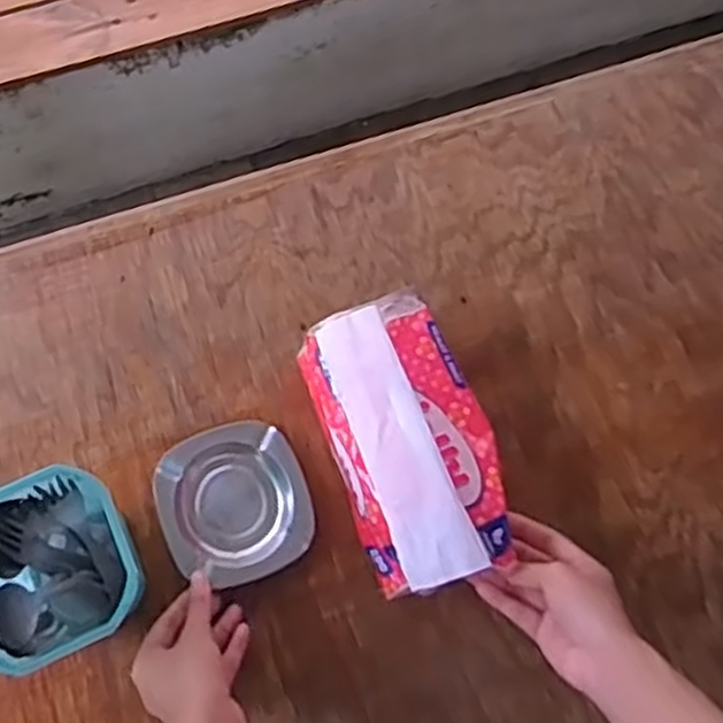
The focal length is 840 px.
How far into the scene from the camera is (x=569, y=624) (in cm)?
58.3

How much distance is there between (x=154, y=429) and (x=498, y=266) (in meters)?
0.327

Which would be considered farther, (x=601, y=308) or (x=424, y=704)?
(x=601, y=308)

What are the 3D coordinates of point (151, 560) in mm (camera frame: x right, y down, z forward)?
(-163, 150, 654)

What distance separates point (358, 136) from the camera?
1683 mm

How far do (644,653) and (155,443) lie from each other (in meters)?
0.365

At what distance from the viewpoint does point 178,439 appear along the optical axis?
680 millimetres

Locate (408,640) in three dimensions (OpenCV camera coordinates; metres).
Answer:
(0.030, 0.201, 0.668)

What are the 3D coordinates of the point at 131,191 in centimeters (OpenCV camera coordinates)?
(-45.4, -33.5, 158.5)

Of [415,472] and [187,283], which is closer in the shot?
[415,472]

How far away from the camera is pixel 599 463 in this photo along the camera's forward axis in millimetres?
718

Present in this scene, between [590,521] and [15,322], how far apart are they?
1.611 feet

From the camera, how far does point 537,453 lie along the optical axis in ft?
2.347

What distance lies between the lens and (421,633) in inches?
26.36

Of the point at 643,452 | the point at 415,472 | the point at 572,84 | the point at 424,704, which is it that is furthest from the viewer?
the point at 572,84

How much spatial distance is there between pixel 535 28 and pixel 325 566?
1332 mm

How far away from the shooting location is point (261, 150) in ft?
5.297

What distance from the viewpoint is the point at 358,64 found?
1472mm

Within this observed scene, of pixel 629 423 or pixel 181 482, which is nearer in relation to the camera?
pixel 181 482

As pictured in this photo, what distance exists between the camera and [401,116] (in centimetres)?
168.1

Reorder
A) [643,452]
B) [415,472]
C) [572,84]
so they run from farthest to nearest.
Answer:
[572,84] > [643,452] > [415,472]

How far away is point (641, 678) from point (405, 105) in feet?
4.291

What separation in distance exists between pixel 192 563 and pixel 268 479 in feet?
0.275
